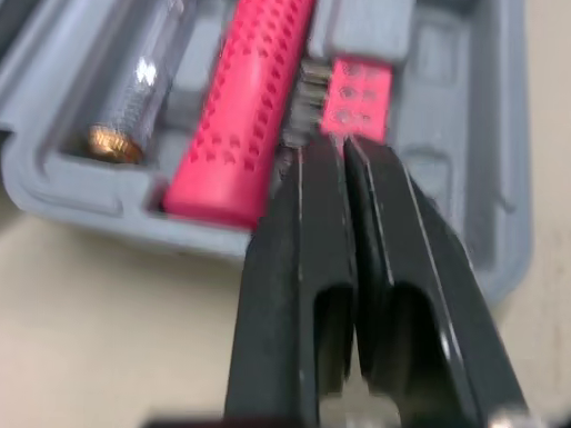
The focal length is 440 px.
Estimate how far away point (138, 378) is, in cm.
10.1
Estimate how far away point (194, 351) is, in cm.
10.3
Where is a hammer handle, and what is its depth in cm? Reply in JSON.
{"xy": [250, 86], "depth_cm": 11.0}
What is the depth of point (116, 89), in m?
0.117
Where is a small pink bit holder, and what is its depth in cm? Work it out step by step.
Position in the image: (354, 97)
Edges: (327, 93), (389, 103)
Apparent size = √((389 − 327)² + (103 − 93)²) = 63 px
Actual size ≈ 1.6 cm
Depth = focal length × actual size / apparent size = 440 × 1.6 / 63 = 11.2 cm
